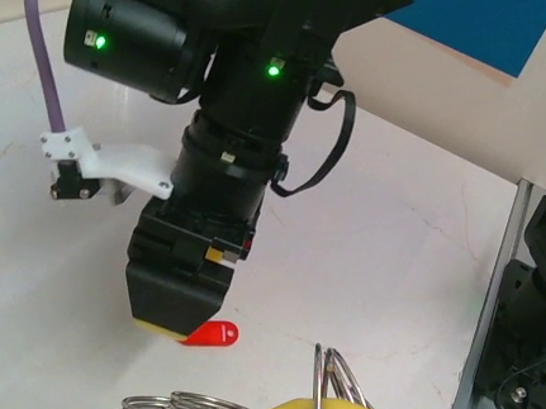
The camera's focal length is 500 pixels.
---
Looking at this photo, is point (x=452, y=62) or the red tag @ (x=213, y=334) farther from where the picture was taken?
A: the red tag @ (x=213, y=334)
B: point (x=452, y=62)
B

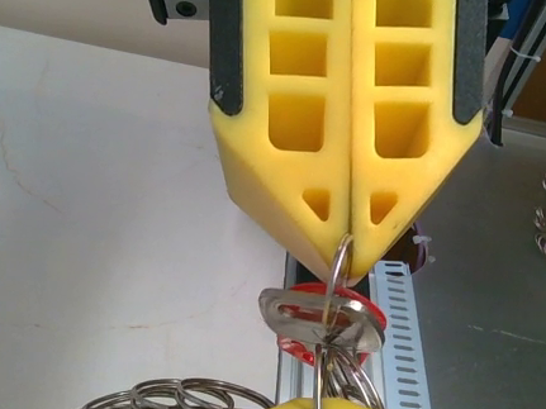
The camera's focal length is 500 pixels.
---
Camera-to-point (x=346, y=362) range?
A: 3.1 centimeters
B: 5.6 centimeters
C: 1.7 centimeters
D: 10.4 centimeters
D

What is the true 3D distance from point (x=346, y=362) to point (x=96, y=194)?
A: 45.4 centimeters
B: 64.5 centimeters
A

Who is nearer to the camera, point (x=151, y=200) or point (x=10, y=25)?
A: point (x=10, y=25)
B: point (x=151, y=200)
B

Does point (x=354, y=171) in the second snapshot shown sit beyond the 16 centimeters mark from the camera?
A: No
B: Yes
A

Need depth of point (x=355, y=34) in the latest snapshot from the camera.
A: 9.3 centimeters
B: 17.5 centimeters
A

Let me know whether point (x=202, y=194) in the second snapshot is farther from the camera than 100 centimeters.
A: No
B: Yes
A

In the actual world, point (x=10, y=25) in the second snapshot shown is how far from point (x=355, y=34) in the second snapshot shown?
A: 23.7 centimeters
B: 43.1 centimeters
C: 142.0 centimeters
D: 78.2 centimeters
D

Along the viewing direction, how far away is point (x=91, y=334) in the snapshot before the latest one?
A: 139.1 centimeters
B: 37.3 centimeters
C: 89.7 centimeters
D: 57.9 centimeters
B

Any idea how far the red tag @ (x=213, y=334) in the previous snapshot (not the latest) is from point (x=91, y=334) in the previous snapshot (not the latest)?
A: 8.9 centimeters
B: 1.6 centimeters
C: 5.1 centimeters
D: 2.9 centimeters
A

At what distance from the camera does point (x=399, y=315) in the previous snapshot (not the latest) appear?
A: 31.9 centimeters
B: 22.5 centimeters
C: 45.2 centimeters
C

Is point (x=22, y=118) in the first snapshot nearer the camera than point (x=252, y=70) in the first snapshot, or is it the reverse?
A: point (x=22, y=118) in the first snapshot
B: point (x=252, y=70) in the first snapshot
B

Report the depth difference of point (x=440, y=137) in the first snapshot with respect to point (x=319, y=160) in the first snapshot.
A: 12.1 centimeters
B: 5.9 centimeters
A

